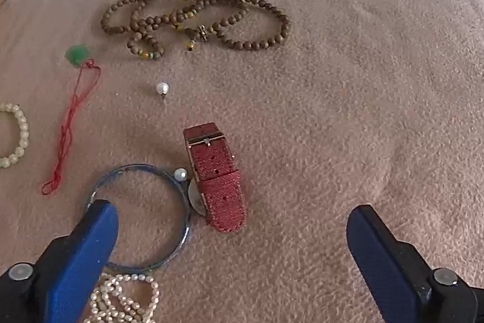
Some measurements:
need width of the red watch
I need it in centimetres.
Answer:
The red watch has a width of 2 cm.
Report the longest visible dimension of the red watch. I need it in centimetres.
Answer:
The longest visible dimension of the red watch is 6 cm.
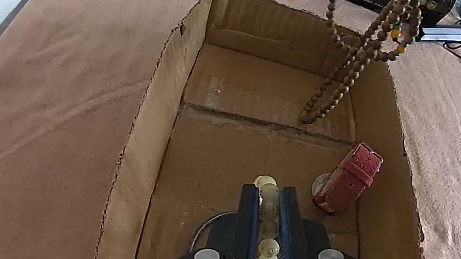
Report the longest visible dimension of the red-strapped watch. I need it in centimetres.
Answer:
The longest visible dimension of the red-strapped watch is 5 cm.
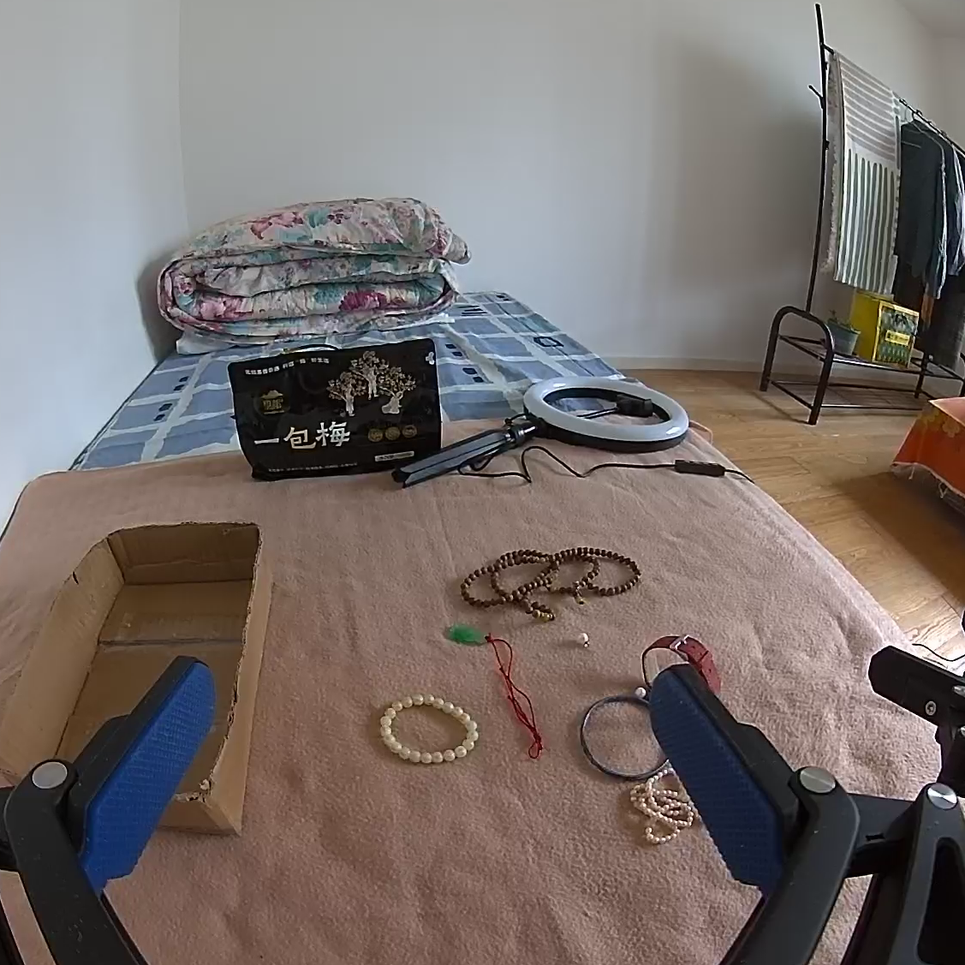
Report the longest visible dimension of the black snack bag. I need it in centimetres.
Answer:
The longest visible dimension of the black snack bag is 23 cm.
